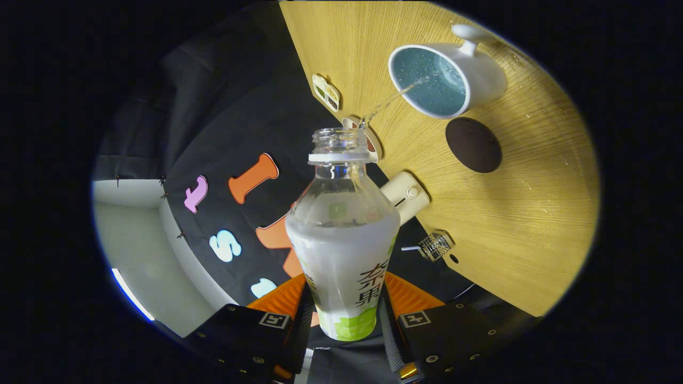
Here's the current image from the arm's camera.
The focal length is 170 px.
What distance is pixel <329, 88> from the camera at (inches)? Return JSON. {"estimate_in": 16}
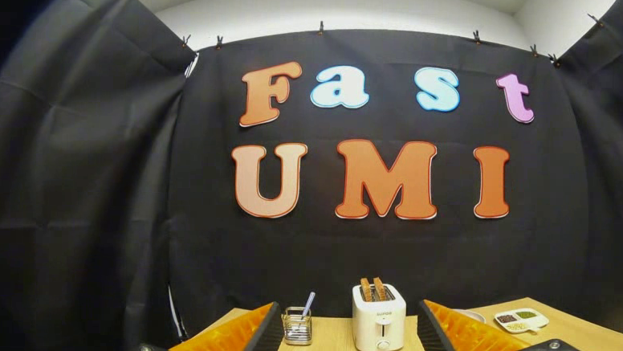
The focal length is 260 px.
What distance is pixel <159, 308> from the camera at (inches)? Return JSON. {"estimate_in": 30}
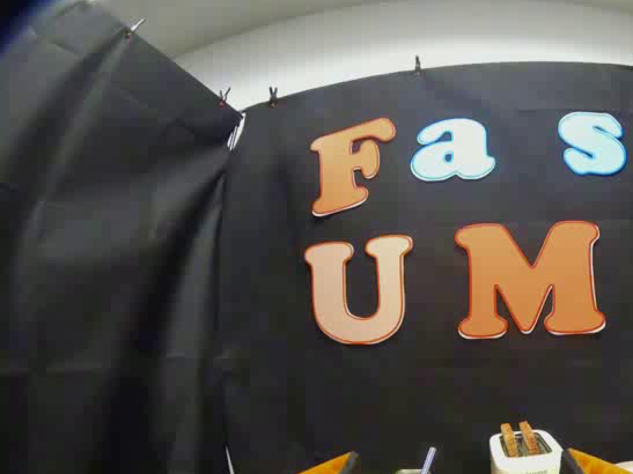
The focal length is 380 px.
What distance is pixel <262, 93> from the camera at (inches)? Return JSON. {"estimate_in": 61}
